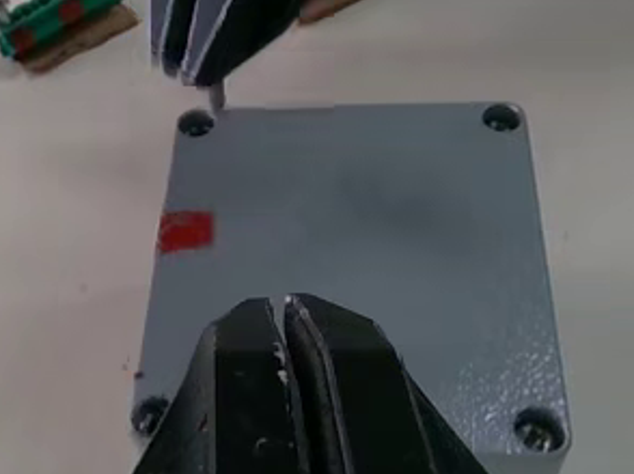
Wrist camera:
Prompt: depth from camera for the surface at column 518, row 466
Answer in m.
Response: Around 0.14 meters

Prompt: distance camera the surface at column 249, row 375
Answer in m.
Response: Around 0.07 meters

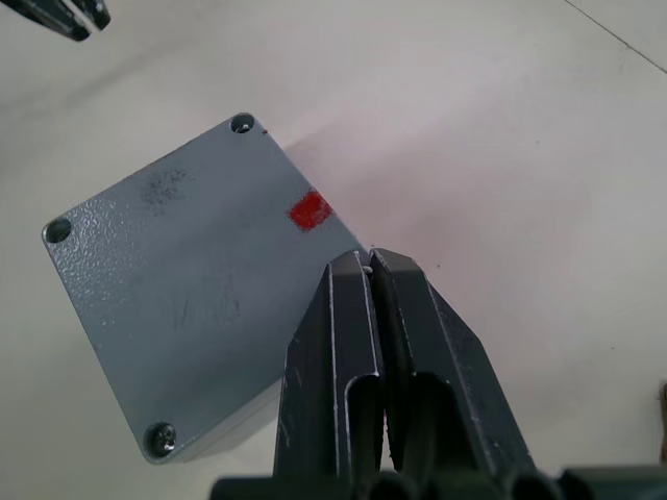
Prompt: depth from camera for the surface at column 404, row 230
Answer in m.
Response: Around 0.17 meters

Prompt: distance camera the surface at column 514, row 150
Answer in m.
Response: Around 0.18 meters

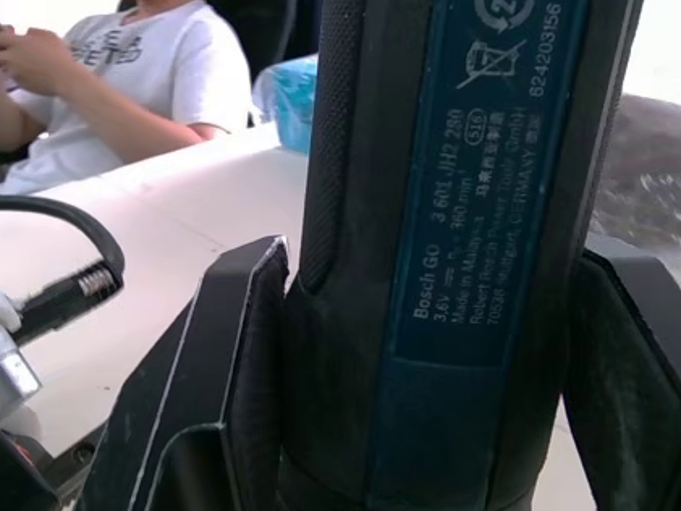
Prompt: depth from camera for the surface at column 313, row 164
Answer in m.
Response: Around 0.07 meters

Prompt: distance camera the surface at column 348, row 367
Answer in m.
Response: Around 0.07 meters

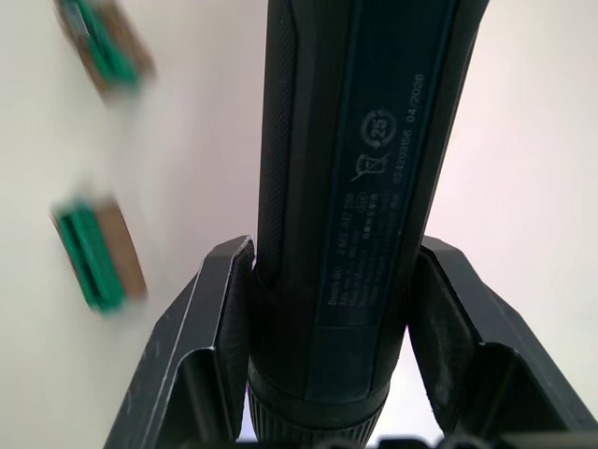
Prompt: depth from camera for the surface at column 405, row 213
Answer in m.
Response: Around 0.06 meters

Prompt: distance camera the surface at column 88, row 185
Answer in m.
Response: Around 0.16 meters

